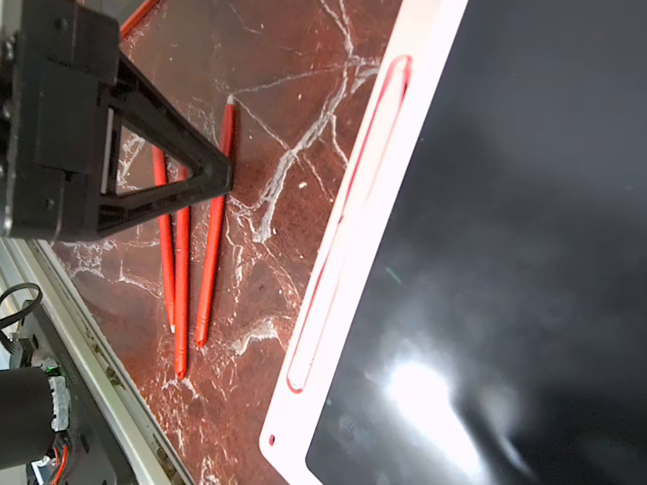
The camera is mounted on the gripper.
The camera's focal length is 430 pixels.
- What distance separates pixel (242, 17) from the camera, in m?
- 0.216 meters
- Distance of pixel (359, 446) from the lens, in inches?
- 6.0 inches
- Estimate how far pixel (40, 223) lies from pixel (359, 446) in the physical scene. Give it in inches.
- 4.8 inches
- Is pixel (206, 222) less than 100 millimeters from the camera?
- No
